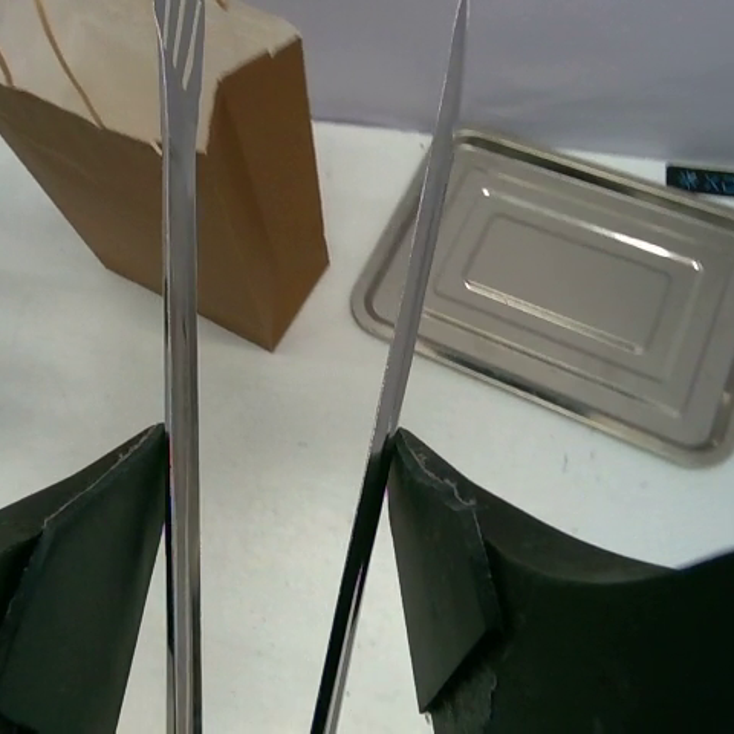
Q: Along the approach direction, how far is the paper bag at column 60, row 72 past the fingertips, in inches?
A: 11.4 in
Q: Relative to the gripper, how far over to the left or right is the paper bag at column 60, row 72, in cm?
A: 14.4 cm left
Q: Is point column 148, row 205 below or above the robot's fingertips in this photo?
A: above
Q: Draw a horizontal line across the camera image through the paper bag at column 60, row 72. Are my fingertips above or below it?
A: below
